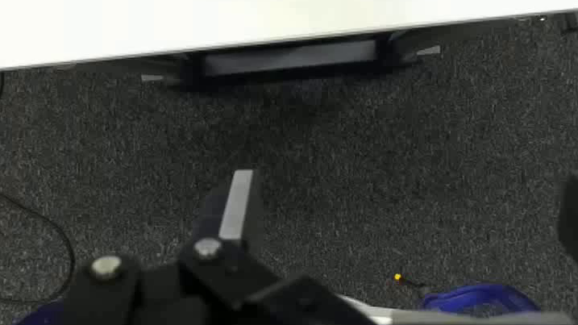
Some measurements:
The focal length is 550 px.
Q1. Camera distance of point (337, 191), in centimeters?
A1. 121.6 centimeters.

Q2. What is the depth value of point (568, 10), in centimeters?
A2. 43.7 centimeters.

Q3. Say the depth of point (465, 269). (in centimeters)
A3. 123.6 centimeters.

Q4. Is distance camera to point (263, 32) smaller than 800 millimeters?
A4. Yes.

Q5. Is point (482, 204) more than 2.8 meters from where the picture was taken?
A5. No.

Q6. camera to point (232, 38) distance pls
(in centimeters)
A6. 42.9 centimeters.

